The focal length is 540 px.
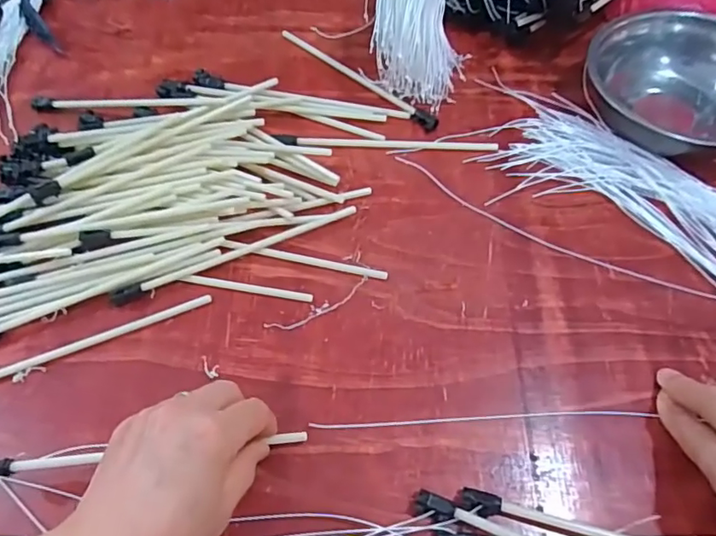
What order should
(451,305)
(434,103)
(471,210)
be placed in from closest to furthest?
(451,305) → (471,210) → (434,103)

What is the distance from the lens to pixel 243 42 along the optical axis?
0.56m

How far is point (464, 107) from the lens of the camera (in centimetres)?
51.3

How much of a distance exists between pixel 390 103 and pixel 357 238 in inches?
5.99

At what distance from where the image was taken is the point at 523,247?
1.419 feet

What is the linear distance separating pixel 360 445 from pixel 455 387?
0.08 metres

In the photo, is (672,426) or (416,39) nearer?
(672,426)

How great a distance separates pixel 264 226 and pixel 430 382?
178 millimetres

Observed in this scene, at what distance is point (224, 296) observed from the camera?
1.335 feet

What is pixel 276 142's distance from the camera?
1.544 ft

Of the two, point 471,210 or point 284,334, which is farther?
point 471,210

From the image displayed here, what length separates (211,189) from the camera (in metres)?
0.43

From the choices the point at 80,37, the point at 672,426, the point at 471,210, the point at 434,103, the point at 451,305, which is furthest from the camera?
the point at 80,37

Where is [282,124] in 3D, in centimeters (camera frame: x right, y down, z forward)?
(-6.9, -13.1, 48.8)

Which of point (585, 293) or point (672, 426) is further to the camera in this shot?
point (585, 293)

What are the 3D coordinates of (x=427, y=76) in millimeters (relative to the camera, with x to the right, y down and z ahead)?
(60, -167, 475)

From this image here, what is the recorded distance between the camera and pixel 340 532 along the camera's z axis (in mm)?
317

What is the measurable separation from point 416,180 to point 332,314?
0.481 ft

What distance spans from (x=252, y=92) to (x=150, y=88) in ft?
0.39

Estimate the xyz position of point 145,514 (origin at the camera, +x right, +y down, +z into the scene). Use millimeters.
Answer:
(-101, 117, 246)

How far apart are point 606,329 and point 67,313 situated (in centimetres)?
40.0

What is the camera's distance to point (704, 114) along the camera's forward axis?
1.683ft

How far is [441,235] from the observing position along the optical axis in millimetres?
440
